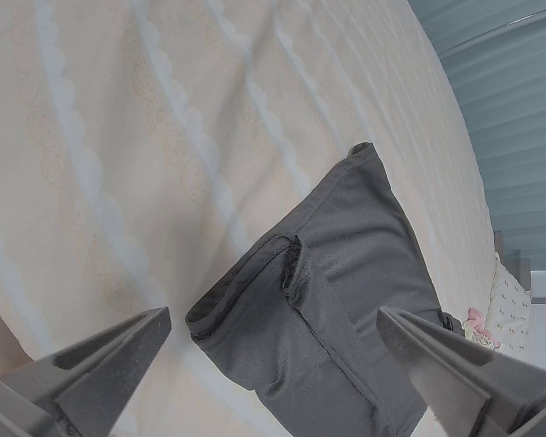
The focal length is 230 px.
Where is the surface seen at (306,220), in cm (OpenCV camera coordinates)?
(2.9, 0.2, 19.5)

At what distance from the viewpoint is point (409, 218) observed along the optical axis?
31.5 cm

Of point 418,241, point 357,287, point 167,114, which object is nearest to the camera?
point 167,114

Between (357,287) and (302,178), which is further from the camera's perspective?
(357,287)

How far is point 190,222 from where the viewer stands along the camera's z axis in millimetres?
141

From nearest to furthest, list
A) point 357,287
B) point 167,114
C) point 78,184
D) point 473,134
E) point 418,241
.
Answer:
point 78,184
point 167,114
point 357,287
point 418,241
point 473,134

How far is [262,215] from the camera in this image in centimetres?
17.4

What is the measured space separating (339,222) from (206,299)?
0.140m

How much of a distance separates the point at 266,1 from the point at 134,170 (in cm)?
24.1

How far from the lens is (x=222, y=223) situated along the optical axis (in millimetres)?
154

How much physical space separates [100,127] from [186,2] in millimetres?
143

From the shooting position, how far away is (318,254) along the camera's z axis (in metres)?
0.200

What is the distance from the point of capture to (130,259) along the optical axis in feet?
0.394

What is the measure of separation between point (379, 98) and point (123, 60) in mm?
338

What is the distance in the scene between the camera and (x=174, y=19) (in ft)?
0.449

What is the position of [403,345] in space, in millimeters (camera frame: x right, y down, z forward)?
(49, 48, 72)

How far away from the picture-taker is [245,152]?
16.8 cm

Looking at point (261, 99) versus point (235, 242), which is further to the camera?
point (261, 99)

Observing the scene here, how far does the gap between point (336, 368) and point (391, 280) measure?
129mm

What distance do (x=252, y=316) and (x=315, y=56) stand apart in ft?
0.922

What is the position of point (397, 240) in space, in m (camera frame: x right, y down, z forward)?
(0.164, 0.030, 0.277)

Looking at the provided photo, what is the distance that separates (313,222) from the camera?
20.0cm

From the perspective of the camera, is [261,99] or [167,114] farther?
[261,99]
